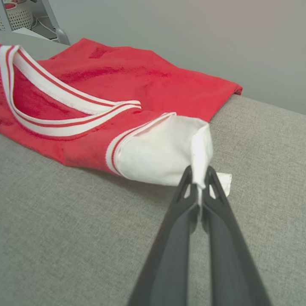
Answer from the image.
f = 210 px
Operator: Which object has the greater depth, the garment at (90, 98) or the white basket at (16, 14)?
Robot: the white basket
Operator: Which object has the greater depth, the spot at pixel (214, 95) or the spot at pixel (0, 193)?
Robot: the spot at pixel (214, 95)
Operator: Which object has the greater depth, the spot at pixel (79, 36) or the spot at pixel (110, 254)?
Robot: the spot at pixel (79, 36)
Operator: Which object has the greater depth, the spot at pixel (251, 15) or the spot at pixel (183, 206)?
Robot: the spot at pixel (251, 15)
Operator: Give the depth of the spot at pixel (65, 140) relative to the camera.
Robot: 254 millimetres
